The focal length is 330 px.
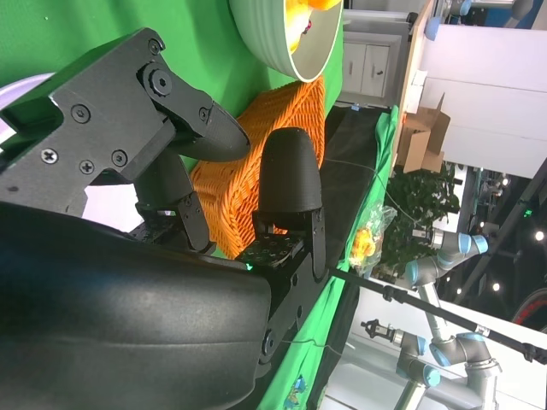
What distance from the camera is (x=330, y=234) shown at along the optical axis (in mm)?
1058

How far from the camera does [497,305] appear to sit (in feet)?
14.468

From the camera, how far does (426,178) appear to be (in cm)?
386.1

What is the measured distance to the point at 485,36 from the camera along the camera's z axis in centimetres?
193.4

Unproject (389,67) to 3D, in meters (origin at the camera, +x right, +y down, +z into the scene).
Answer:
(0.699, -0.854, 2.070)

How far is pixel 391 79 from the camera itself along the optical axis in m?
2.111

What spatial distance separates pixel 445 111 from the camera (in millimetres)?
2331

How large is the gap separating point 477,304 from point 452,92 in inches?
147.54

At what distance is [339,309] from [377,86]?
5.152ft

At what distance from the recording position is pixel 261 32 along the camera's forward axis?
1.184 ft

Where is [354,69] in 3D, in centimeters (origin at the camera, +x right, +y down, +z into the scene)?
(49.8, -87.7, 215.7)

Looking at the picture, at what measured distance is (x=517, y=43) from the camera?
6.251ft

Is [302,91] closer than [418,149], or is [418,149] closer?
[302,91]

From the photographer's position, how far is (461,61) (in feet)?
6.793

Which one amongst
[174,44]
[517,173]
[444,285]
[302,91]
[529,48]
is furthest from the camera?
[444,285]

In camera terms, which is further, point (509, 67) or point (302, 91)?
point (509, 67)

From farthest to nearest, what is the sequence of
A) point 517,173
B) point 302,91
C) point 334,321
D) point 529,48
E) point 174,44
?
point 517,173 > point 529,48 > point 334,321 > point 302,91 > point 174,44

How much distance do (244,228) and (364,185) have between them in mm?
762

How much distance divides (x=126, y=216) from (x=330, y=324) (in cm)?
92.9

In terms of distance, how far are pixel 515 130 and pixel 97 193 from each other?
271.3 cm

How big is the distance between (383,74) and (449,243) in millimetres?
1325

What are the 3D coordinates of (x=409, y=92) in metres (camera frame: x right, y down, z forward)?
(0.841, -0.710, 2.105)

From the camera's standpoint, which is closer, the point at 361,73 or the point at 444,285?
the point at 361,73
